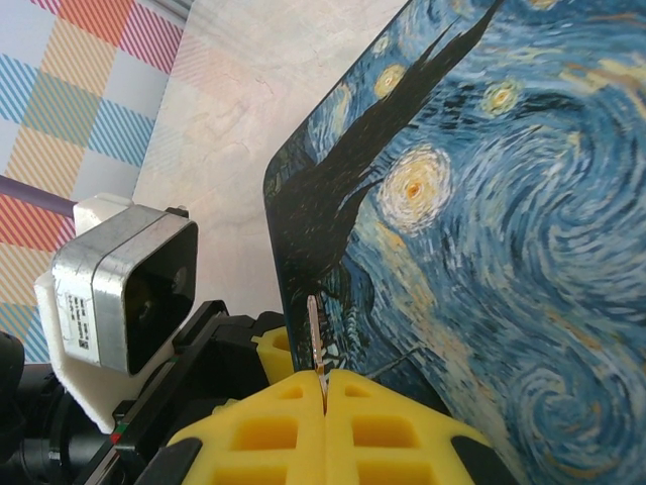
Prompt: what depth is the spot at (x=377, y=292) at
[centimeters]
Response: 10.6 cm.

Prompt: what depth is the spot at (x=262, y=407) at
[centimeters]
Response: 7.3 cm.

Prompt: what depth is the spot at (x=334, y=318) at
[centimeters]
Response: 11.6 cm.

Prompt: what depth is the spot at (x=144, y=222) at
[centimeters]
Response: 12.8 cm.

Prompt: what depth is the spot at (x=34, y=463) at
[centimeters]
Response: 16.2 cm.

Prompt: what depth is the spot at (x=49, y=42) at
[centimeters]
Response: 59.4 cm.

